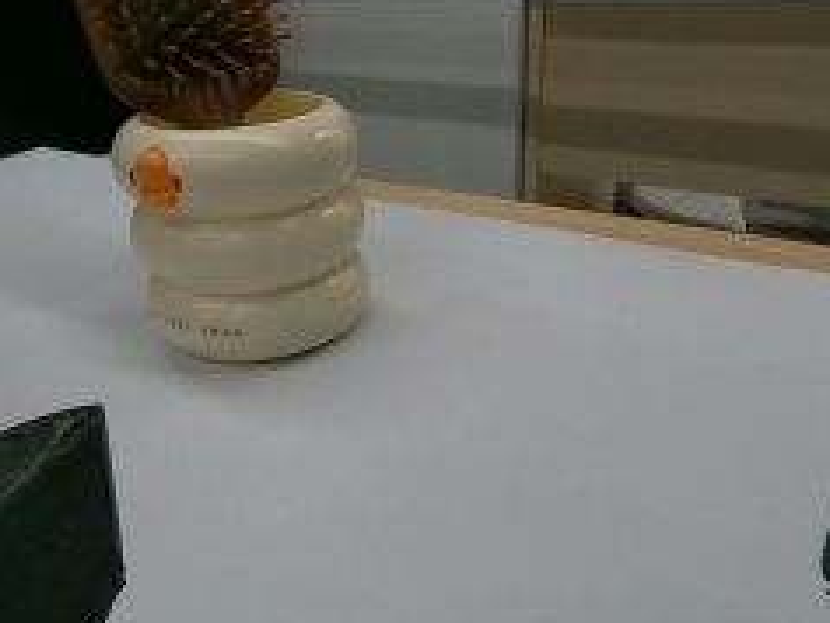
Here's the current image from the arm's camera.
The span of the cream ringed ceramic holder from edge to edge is 9.6 cm.
